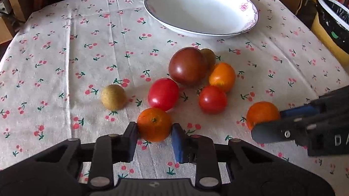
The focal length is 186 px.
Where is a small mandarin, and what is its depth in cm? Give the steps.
Pixel: (155, 124)
Endpoints: (151, 142), (156, 108)
Size in the image = √((156 - 151)² + (142 - 108)²) = 34 px
True size ≈ 2.9 cm
Depth = focal length × true size / size in the image = 186 × 2.9 / 34 = 15.9 cm
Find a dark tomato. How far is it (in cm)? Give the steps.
Pixel: (187, 65)
Endpoints: (170, 59), (207, 73)
Size in the image = √((207 - 170)² + (73 - 59)²) = 40 px
True size ≈ 4.0 cm
Depth = focal length × true size / size in the image = 186 × 4.0 / 40 = 18.6 cm
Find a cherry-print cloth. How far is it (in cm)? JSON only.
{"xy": [66, 60], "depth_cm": 23.5}
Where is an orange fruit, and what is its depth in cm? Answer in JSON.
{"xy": [222, 76], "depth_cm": 18.2}
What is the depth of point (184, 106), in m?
0.189
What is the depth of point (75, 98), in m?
0.194
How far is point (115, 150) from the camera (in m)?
0.103
